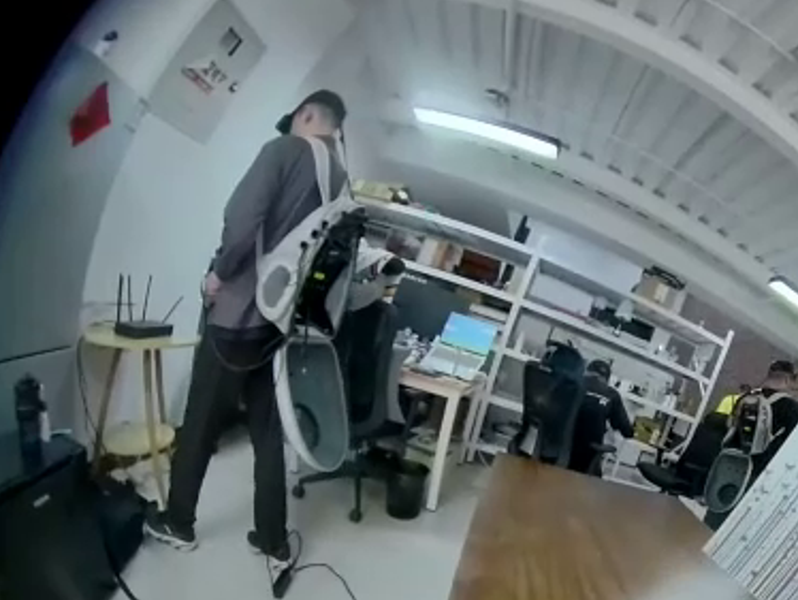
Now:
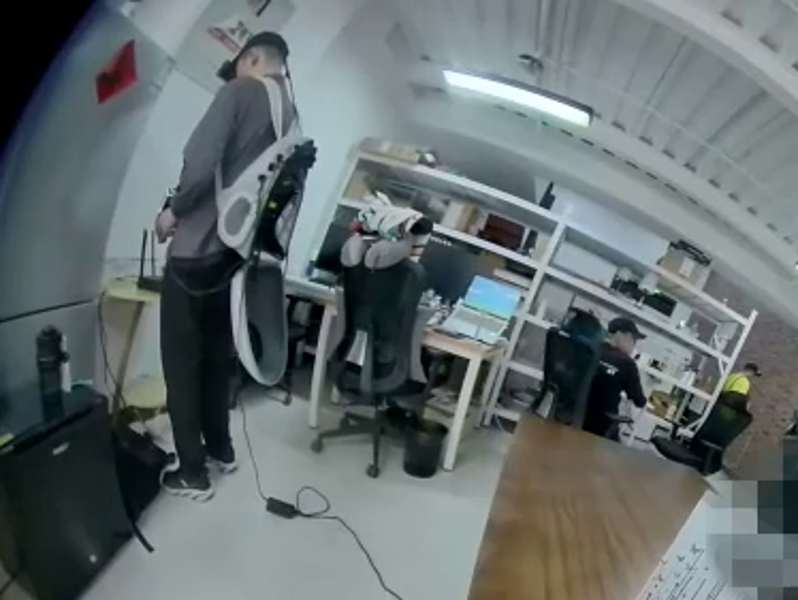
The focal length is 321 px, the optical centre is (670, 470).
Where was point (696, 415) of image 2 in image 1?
[680, 438]
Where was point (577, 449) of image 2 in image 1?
[554, 489]
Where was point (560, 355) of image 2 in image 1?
[540, 388]
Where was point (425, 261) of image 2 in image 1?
[398, 300]
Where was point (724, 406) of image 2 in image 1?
[707, 428]
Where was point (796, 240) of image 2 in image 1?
[767, 258]
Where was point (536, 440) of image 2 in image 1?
[511, 483]
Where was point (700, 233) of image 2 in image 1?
[673, 258]
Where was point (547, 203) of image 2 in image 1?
[521, 237]
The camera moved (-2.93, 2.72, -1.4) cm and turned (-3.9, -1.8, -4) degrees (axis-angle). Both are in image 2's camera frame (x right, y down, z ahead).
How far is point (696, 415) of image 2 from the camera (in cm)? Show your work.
Same point in image 1: (680, 438)
Lens distortion: small
Corrected for the turn = (680, 438) rotated by (3.9, 1.8, 4) degrees = (693, 417)
Shift in x = 693 - 696 = -3 px, too small to triangulate
Depth ~ 368.8 cm
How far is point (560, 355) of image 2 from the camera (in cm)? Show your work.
Same point in image 1: (540, 388)
Lens distortion: small
Corrected for the turn = (540, 388) rotated by (3.9, 1.8, 4) degrees = (556, 357)
Shift in x = 556 - 560 = -4 px, too small to triangulate
Depth ~ 168.7 cm
